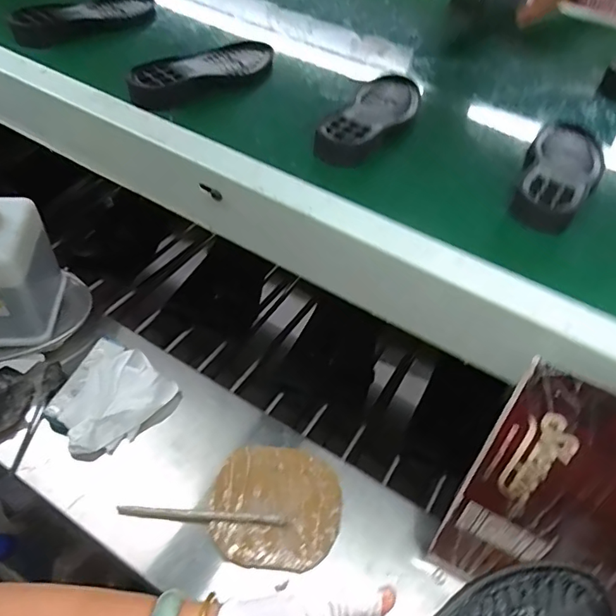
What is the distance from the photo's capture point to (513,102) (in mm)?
653

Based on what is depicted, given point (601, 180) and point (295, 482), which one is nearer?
point (601, 180)

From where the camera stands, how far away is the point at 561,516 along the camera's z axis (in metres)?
0.43

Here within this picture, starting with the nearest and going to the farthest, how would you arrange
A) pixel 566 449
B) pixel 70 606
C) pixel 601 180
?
1. pixel 70 606
2. pixel 566 449
3. pixel 601 180

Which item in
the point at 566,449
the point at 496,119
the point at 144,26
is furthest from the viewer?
the point at 144,26

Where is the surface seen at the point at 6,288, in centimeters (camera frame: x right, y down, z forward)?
(-38.9, -2.5, 64.0)

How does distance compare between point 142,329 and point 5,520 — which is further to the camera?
point 5,520

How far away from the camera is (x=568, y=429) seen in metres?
0.39

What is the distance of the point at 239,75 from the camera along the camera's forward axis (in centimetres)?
63.3

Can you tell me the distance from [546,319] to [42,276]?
0.72m

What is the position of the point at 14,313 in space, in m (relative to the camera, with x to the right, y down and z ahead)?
(-0.401, 0.007, 0.680)

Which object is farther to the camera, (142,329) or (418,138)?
(142,329)

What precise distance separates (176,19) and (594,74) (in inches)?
25.31

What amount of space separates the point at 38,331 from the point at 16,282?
0.09 meters

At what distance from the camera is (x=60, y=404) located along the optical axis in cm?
64.4

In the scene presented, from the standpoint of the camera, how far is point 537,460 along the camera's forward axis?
16.61 inches

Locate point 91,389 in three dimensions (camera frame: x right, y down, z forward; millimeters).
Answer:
(-288, 108, 661)

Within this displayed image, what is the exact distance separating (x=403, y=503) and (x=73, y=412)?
443 mm

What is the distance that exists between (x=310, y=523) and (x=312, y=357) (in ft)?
0.84

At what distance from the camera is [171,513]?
587 mm

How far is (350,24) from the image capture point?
0.81 meters

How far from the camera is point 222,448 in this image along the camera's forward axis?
657 mm
